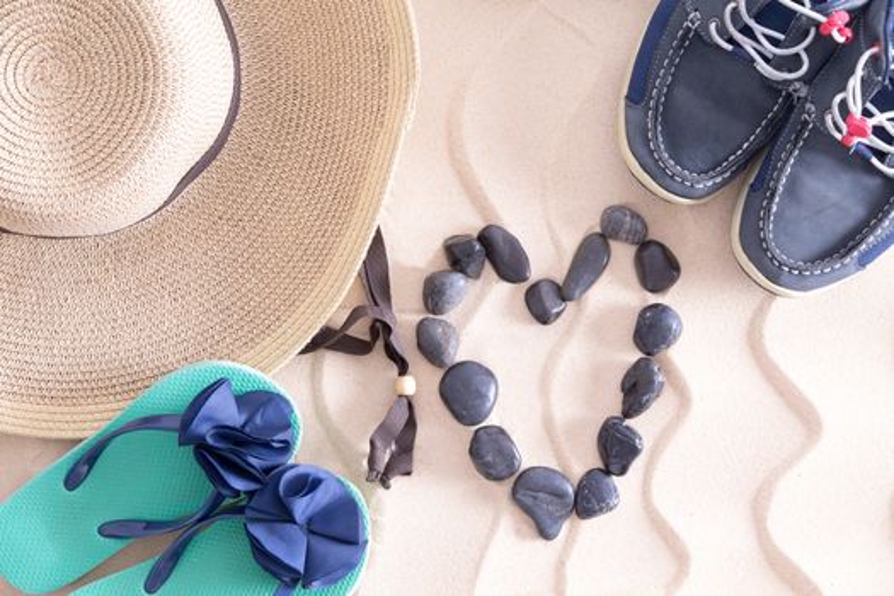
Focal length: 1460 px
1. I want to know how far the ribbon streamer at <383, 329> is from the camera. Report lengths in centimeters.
Approx. 96.6 centimeters
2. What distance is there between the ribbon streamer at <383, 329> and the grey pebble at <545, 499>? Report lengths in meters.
Approx. 0.155 meters
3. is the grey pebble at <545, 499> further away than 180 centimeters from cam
No
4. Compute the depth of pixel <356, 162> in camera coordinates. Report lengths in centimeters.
Approx. 89.3 centimeters
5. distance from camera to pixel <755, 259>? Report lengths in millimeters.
Approx. 968 millimeters
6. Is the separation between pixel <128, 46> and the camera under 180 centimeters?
Yes
